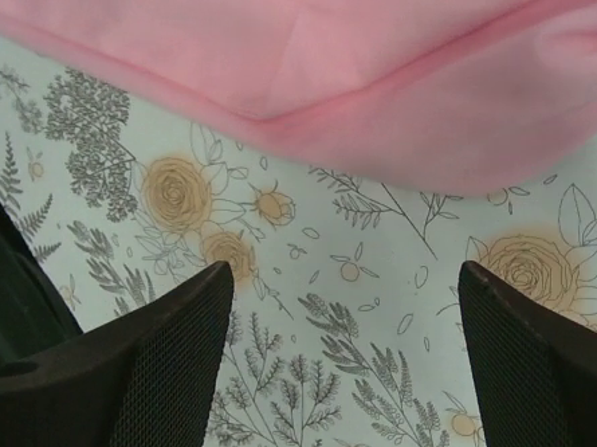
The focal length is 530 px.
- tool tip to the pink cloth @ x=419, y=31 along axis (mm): 103
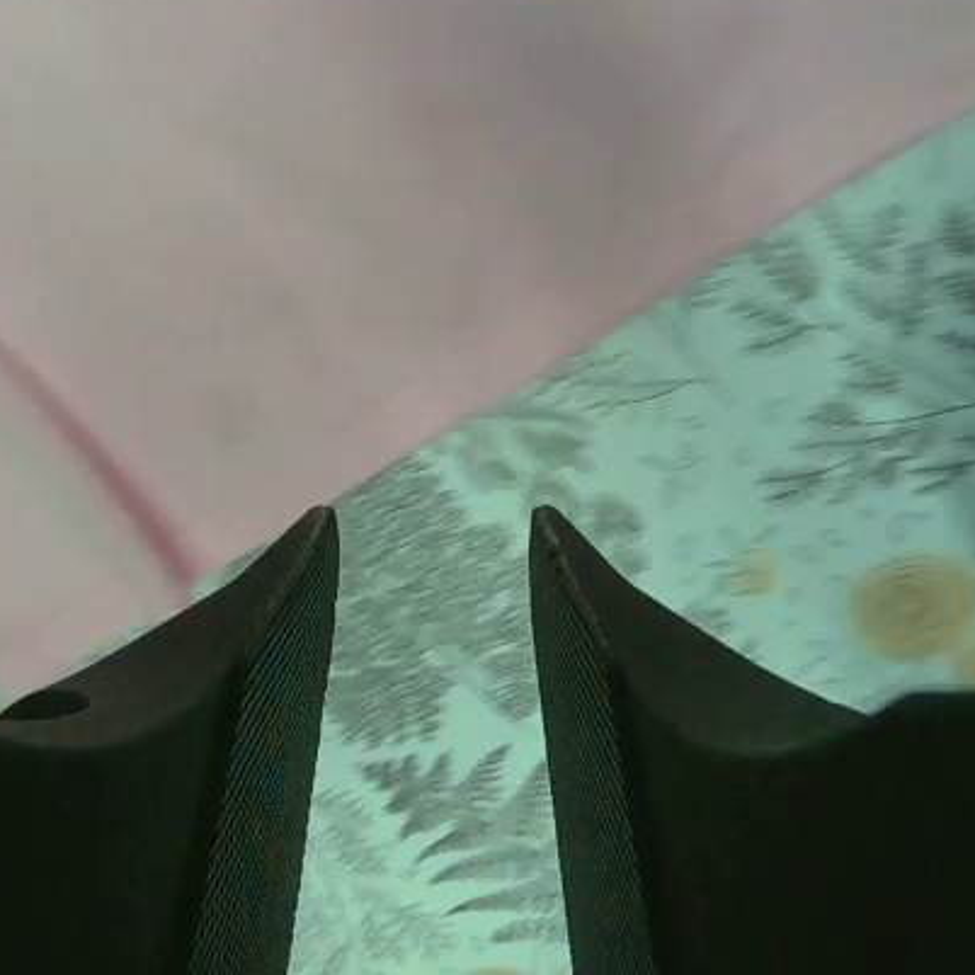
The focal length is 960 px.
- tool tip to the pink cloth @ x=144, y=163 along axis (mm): 124
